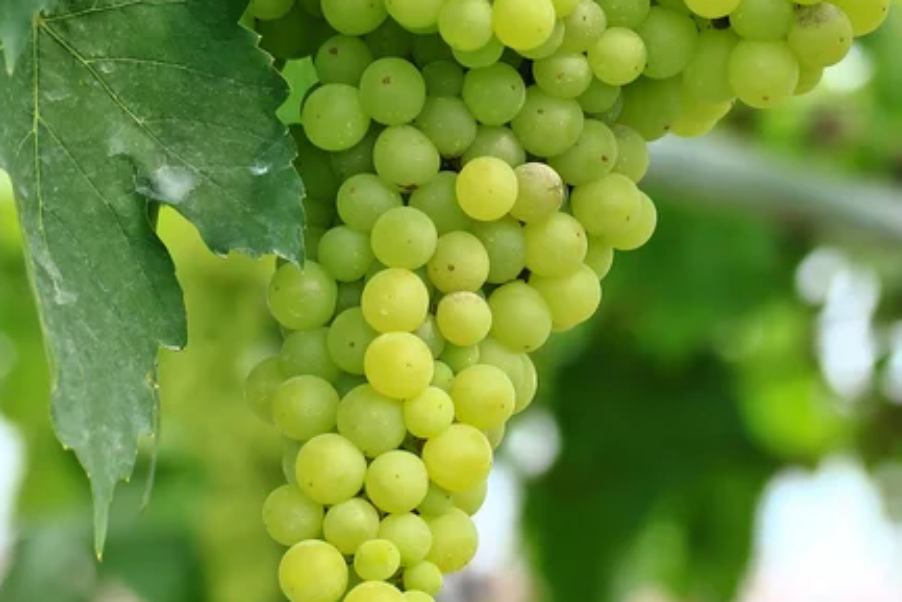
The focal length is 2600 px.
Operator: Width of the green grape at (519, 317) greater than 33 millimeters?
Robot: No.
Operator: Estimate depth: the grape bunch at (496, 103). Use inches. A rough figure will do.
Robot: I'd estimate 23 inches.
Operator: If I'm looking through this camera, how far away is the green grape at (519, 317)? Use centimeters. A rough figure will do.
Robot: Maybe 60 centimeters.
